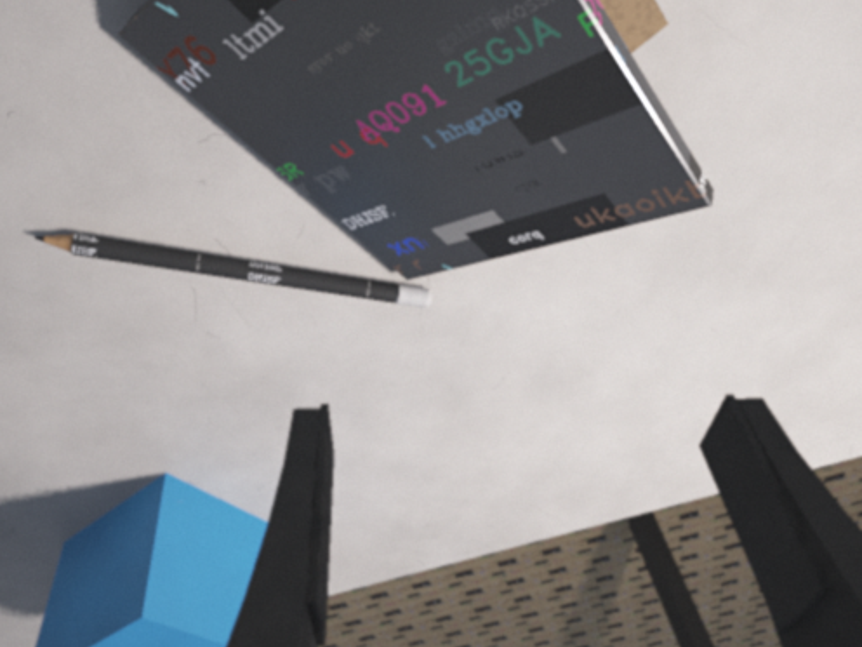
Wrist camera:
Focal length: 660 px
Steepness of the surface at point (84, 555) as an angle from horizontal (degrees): 90
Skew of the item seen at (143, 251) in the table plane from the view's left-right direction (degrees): 19
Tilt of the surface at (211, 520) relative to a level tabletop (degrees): 90
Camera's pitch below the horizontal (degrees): 47
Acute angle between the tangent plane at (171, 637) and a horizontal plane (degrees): 1
